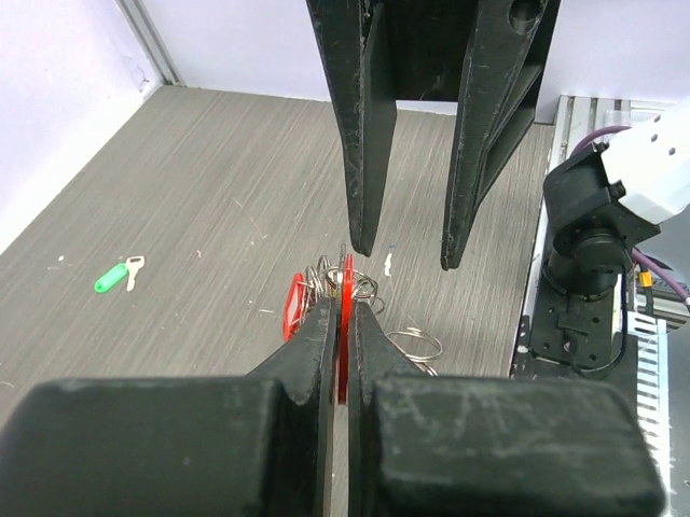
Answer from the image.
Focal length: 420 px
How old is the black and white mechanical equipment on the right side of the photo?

The age of the equipment cannot be determined from the photo.

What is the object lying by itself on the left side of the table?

It is a key attached to a green fob.

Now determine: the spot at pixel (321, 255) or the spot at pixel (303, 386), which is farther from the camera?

spot at pixel (321, 255)

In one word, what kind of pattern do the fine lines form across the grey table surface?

Striped

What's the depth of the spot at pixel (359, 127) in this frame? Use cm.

13.9

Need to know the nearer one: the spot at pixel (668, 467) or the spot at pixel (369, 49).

spot at pixel (369, 49)

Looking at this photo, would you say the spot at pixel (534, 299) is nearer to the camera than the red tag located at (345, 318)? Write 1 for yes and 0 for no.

0

